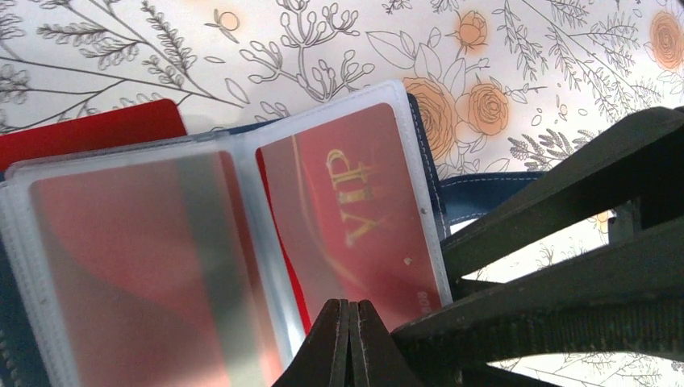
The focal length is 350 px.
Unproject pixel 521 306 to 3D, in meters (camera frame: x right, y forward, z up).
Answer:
(0.032, 0.062, -0.020)

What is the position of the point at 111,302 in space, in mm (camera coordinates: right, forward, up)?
(-65, 98, -31)

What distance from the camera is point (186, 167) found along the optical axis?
10.8 cm

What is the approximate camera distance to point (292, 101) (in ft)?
0.45

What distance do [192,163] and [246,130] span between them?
0.03 m

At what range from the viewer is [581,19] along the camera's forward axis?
20.4cm

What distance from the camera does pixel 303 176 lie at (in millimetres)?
109

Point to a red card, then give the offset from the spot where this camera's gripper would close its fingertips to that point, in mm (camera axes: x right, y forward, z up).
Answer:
(89,133), offset (-83, 14, 53)

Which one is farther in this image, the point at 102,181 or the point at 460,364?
the point at 102,181

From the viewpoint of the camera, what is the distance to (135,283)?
0.330 feet

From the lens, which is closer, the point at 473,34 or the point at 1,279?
the point at 1,279

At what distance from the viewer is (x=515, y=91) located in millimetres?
182

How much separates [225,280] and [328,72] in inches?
3.50

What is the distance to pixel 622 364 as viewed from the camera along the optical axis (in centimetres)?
21.0

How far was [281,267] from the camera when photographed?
0.12 m

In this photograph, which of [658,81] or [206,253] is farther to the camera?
[658,81]

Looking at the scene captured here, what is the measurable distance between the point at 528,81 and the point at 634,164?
122mm

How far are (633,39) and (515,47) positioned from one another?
4.22 inches
